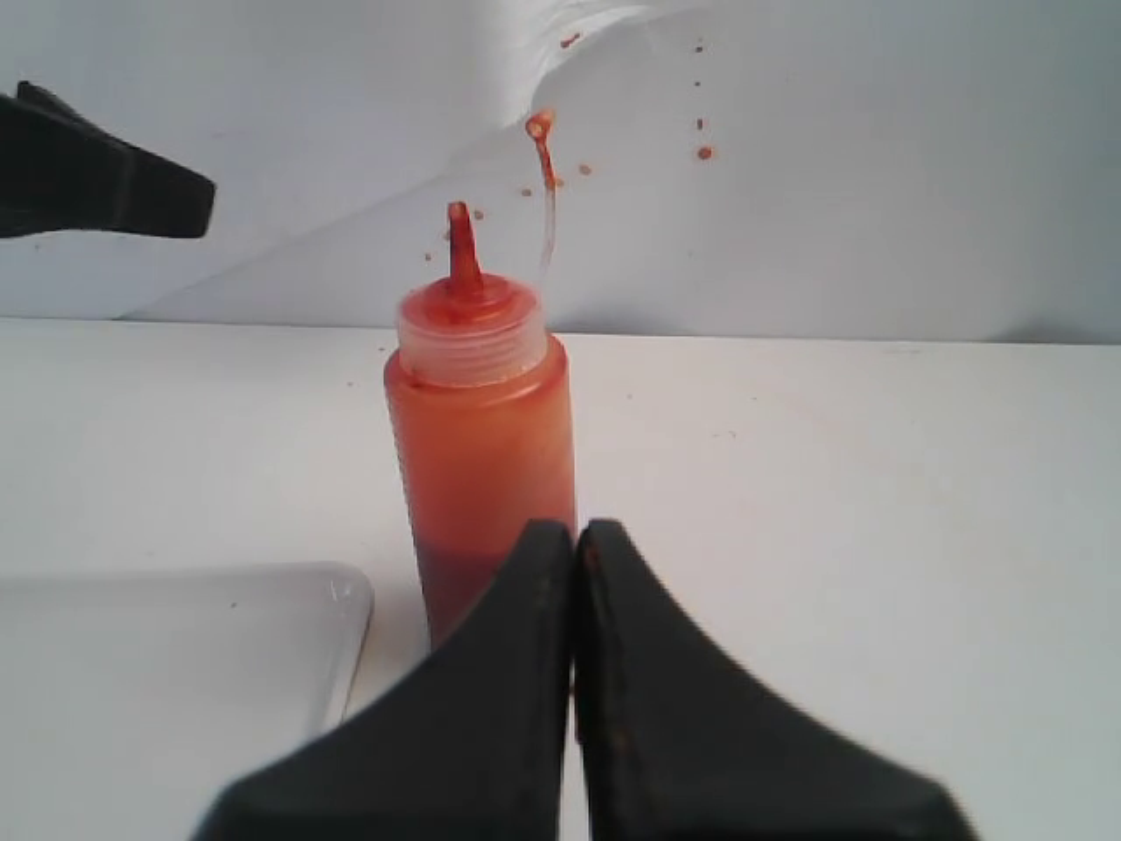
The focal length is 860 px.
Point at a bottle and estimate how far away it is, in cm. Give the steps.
Pixel: (477, 368)
Edges: (395, 433), (569, 401)
Size in the image = sqrt((569 - 395)^2 + (433 - 401)^2) = 177 px
Actual size ≈ 7.1 cm
Depth = focal length * actual size / size in the image = 860 * 7.1 / 177 = 34.5 cm
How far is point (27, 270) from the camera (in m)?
0.755
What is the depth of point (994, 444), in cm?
57.2
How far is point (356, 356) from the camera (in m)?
0.715
